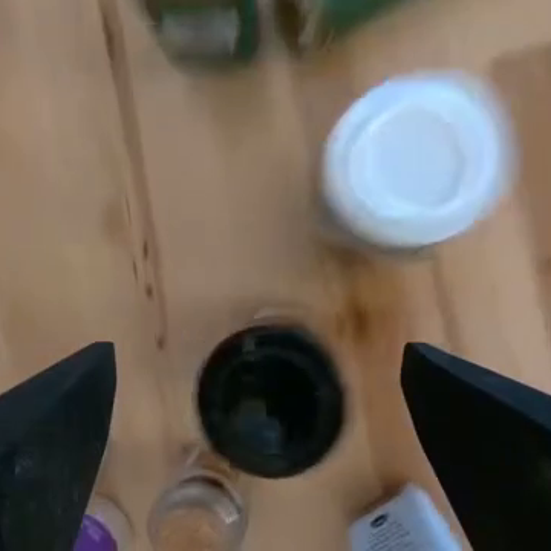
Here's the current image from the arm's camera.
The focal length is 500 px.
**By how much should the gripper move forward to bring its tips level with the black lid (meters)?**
0.021

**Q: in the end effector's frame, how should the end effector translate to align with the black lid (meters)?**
right: 0.005; down: 0.023

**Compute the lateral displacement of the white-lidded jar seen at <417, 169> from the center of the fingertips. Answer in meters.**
right: 0.040

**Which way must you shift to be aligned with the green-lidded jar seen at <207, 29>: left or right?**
left

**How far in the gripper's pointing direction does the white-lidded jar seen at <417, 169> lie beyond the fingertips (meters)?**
0.031

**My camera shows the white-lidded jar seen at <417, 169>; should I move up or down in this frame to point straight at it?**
up

